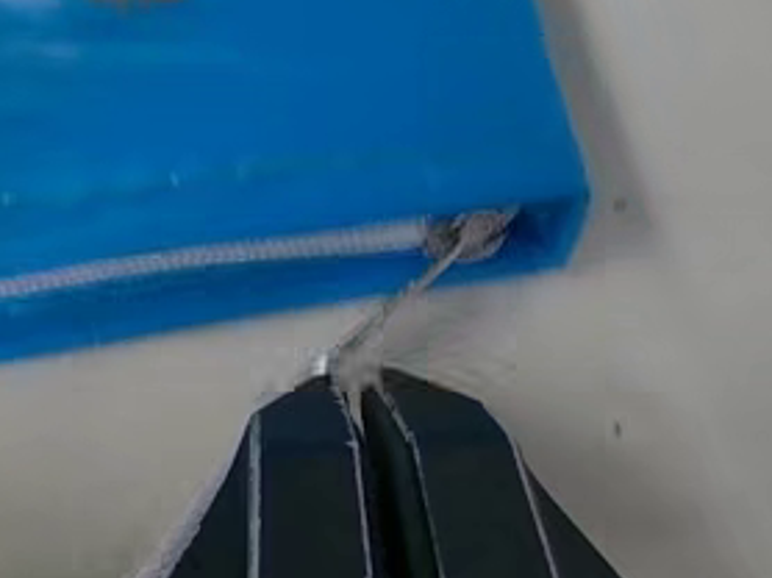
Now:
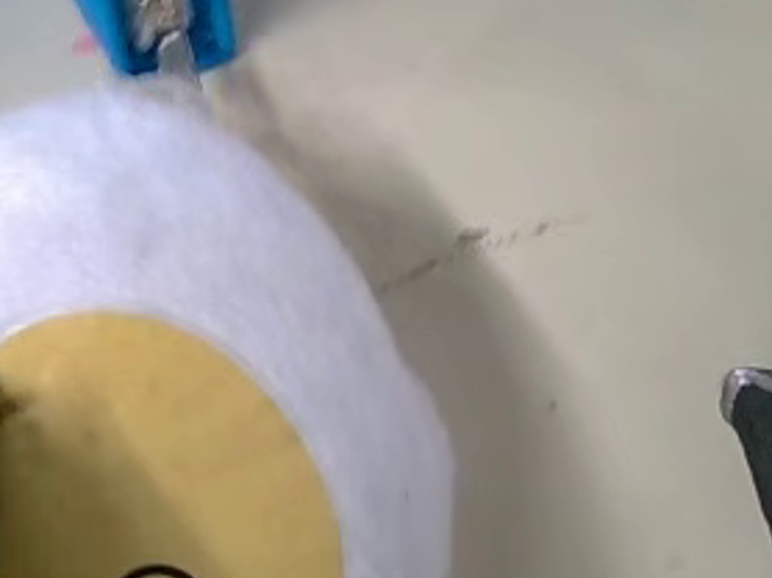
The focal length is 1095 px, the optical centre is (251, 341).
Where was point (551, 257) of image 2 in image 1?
[654, 282]
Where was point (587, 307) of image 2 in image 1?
[691, 362]
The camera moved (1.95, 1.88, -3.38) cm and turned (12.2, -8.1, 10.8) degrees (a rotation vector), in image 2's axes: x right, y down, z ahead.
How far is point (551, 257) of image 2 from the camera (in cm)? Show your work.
Same point in image 1: (654, 282)
Lens distortion: small
Without the rotation = (654, 282) rotated by (-12.2, 8.1, -10.8) degrees = (845, 424)
Disparity in x = 845 - 551 = 294 px
Pixels from centre = 845 - 251 = 594 px
Depth = (focal length × move right - pixels from centre × move ahead) / disparity = (1095 × 1.95 - 594 × (-3.38)) / 294 = (2135.25 - (-2007.72)) / 294 = 4142.97 / 294 = 14.1 cm
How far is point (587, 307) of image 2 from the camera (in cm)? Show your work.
Same point in image 1: (691, 362)
Lens distortion: small
Without the rotation = (691, 362) rotated by (-12.2, 8.1, -10.8) degrees = (912, 501)
Disparity in x = 912 - 587 = 325 px
Pixels from centre = 912 - 251 = 661 px
Depth = (focal length × move right - pixels from centre × move ahead) / disparity = (1095 × 1.95 - 661 × (-3.38)) / 325 = (2135.25 - (-2234.18)) / 325 = 4369.43 / 325 = 13.4 cm
